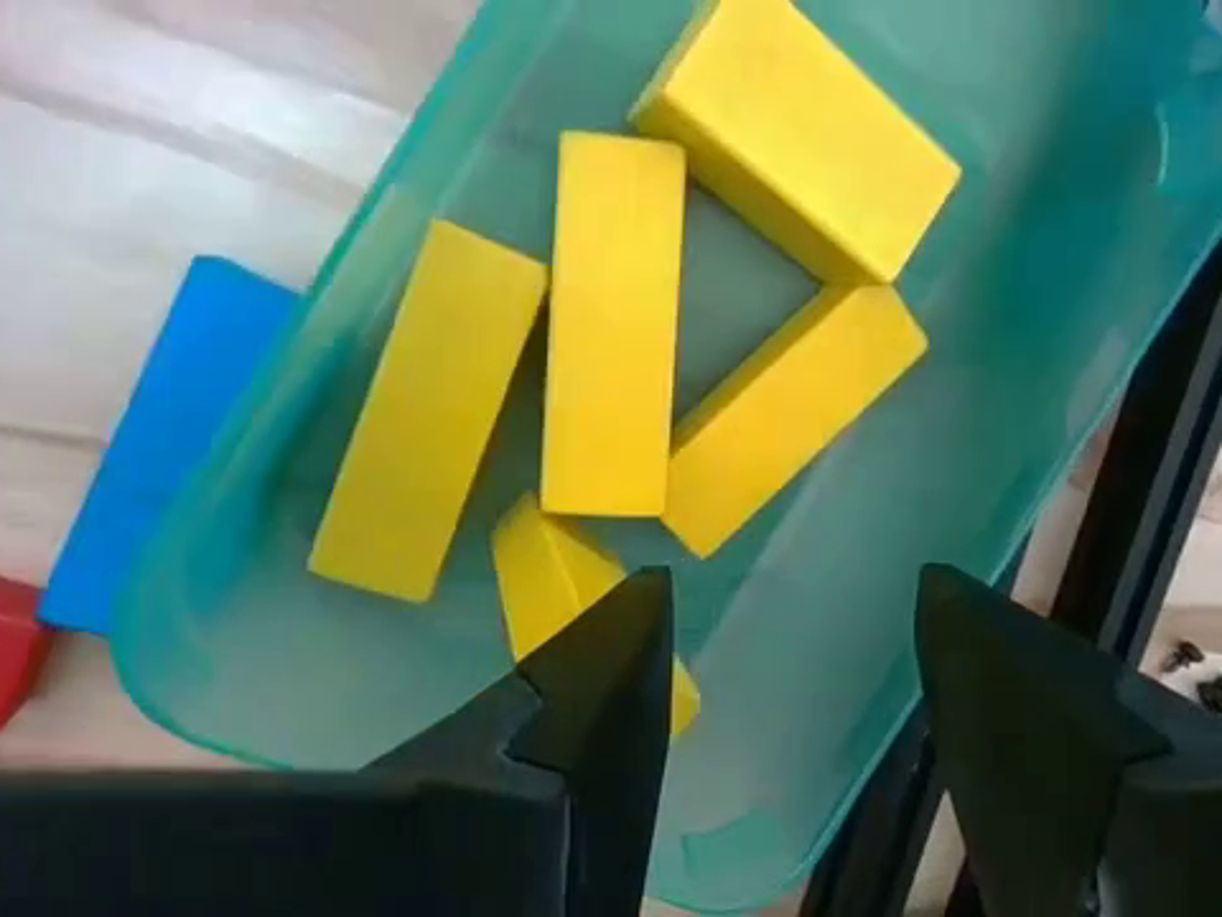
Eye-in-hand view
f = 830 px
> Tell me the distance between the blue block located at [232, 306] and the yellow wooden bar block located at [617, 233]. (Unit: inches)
2.8in
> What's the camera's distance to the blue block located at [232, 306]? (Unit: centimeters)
15.0cm
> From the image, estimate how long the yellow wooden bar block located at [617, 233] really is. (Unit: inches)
2.8in
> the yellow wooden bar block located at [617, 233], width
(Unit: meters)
0.024m
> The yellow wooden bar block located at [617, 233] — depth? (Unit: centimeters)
15.9cm
